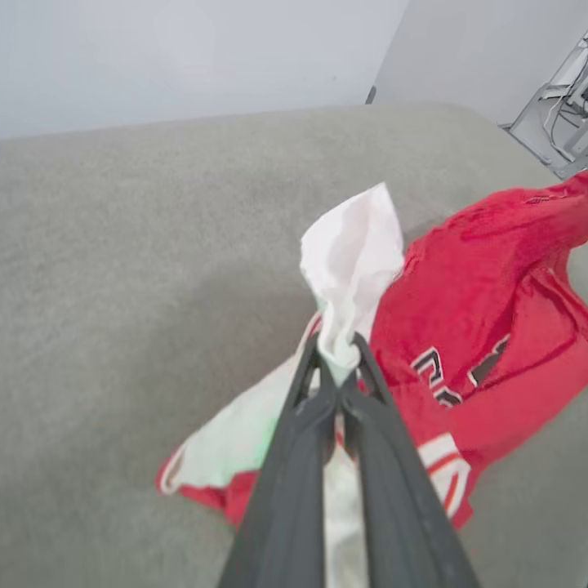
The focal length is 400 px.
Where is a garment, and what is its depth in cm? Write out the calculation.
Pixel: (491, 344)
Endpoints: (417, 241), (577, 393)
Size in pixels = sqrt((577 - 417)**2 + (393 - 241)**2) = 221 px
Physical size ~ 18.9 cm
Distance = focal length * physical size / size in pixels = 400 * 18.9 / 221 = 34.2 cm
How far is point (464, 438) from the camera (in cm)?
27.2
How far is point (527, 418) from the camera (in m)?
0.303
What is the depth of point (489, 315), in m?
0.343
